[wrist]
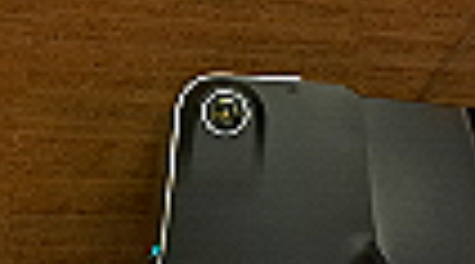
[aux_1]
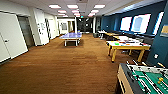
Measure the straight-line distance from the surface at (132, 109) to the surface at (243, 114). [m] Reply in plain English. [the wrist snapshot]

Measured in 3D, the distance from the surface at (132, 109) to the surface at (243, 114) is 0.282 metres.

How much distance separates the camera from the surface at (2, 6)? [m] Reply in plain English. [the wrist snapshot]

In camera coordinates, the surface at (2, 6) has a depth of 0.798 metres.

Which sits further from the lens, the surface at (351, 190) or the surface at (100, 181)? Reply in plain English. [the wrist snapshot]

Of the surface at (100, 181) and the surface at (351, 190), the more remote from the camera is the surface at (100, 181).

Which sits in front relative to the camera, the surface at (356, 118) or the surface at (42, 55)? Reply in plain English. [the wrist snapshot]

In the comparison between the surface at (356, 118) and the surface at (42, 55), the closer to the camera is the surface at (356, 118).

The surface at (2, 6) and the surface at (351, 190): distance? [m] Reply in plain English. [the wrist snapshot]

Measured in 3D, the distance from the surface at (2, 6) to the surface at (351, 190) is 0.730 metres.

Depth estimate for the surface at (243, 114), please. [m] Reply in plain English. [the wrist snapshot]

The surface at (243, 114) appears at a camera distance of 0.477 metres.

